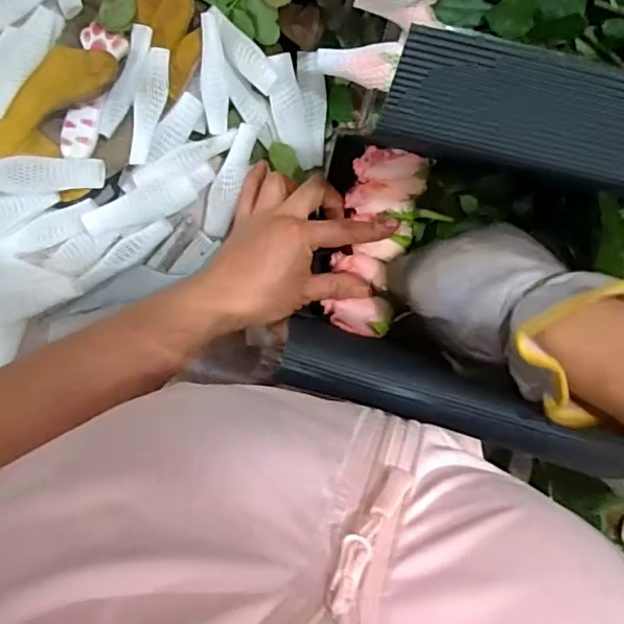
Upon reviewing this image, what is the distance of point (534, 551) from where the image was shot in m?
0.220

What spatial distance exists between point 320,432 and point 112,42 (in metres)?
0.351

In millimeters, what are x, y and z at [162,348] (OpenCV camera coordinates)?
(-92, 21, 366)

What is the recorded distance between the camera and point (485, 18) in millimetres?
367

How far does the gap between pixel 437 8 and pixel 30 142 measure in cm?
31.6

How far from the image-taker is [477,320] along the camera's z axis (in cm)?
34.2

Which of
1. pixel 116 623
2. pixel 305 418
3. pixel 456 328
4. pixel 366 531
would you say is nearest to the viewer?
pixel 116 623

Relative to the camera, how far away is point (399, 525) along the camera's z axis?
0.213 m

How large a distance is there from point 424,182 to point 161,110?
20.9 cm

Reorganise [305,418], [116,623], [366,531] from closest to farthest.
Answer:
[116,623] < [366,531] < [305,418]

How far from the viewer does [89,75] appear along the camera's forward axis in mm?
409

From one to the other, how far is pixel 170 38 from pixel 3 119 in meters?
0.140

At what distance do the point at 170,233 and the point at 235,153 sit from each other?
8.1cm

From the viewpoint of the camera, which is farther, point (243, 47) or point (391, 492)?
point (243, 47)

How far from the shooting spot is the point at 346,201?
0.439 meters

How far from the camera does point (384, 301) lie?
0.437 metres

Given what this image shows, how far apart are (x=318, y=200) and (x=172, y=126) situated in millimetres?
132

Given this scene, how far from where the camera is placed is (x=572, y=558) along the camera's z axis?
225 mm

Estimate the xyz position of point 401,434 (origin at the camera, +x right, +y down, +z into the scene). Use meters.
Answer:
(0.036, 0.048, 0.247)

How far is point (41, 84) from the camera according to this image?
0.426 meters

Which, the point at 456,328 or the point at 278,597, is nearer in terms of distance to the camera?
the point at 278,597

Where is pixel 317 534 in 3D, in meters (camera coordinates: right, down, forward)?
(0.002, 0.070, 0.201)
